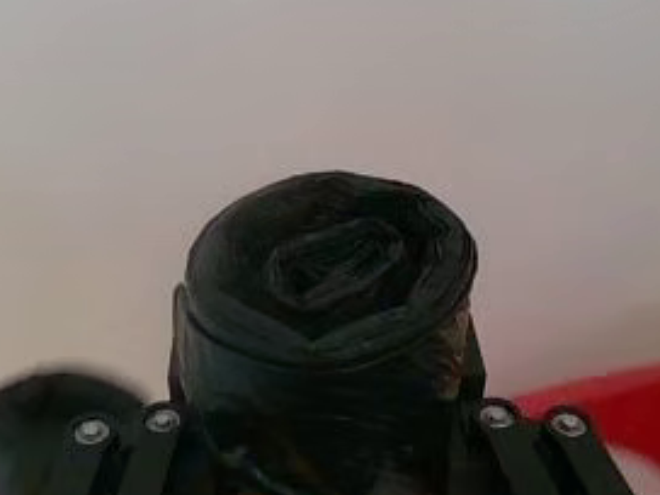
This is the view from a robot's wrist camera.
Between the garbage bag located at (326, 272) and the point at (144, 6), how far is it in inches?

9.3 inches

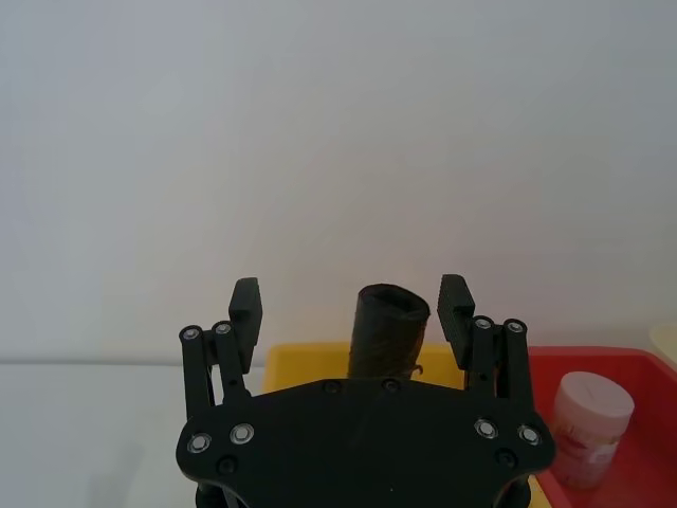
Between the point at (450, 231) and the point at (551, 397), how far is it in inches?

7.9 inches

